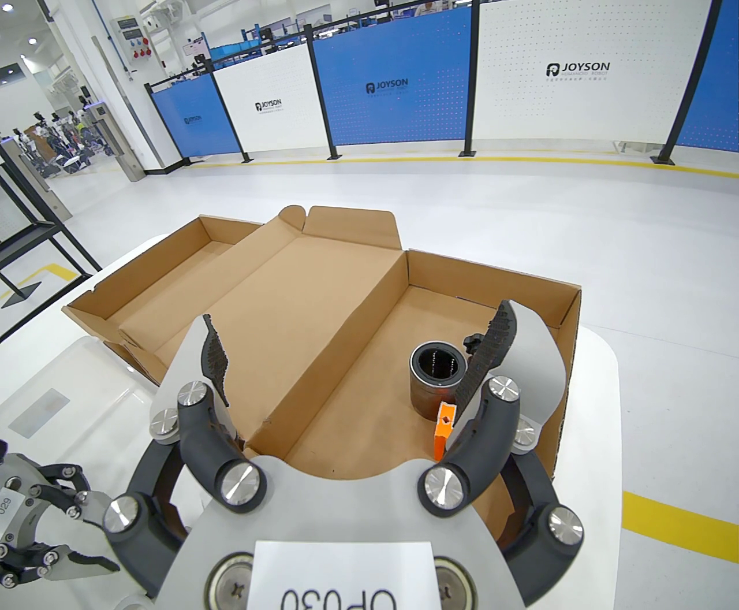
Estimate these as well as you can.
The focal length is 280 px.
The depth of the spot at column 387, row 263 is 0.38 meters.
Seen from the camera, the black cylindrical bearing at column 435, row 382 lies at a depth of 0.24 meters.
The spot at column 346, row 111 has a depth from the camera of 2.65 meters.
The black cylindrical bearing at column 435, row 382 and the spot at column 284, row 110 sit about 3.54 meters from each other.
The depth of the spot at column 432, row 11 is 1.88 meters.
